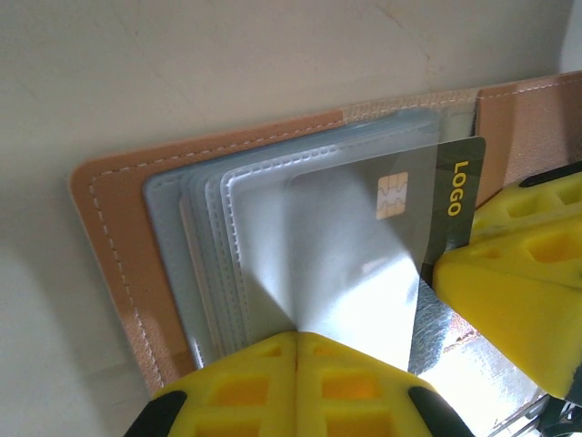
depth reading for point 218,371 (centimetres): 7.1
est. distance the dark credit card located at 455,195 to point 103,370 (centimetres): 10.0
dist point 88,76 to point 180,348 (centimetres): 6.3
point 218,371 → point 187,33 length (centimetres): 6.5
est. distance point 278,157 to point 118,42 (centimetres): 3.4
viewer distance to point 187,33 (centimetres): 6.6
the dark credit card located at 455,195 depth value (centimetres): 9.6
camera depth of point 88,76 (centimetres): 6.2
